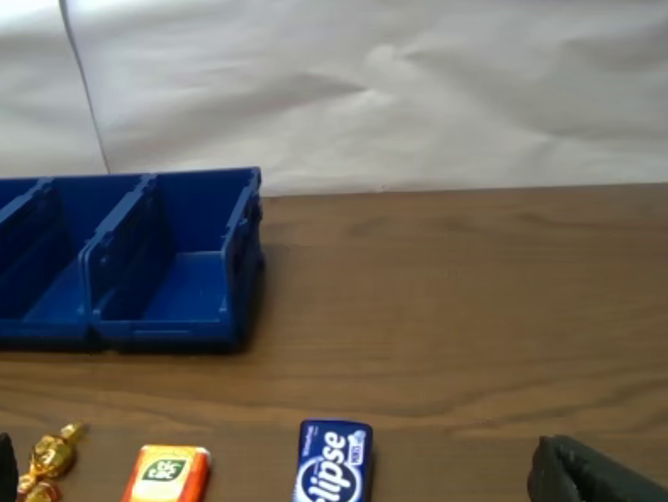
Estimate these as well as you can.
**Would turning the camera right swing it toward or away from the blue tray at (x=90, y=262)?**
away from

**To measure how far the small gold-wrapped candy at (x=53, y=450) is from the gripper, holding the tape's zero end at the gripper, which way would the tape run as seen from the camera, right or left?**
left

